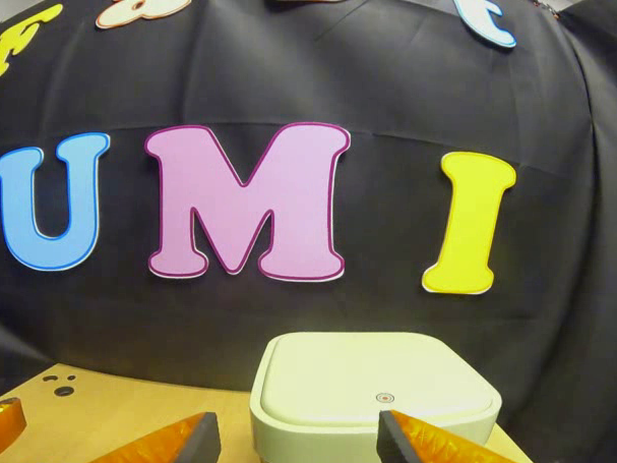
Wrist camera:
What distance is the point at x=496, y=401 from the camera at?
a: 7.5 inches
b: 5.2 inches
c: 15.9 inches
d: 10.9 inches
a: 7.5 inches

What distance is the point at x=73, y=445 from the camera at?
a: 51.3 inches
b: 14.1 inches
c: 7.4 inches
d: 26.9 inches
b: 14.1 inches

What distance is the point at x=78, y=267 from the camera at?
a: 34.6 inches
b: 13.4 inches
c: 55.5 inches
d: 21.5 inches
d: 21.5 inches

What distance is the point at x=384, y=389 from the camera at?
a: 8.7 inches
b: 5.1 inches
a: 8.7 inches

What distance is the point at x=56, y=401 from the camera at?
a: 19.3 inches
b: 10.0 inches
a: 19.3 inches

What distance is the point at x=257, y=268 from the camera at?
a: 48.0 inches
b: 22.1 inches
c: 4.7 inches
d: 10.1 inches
b: 22.1 inches

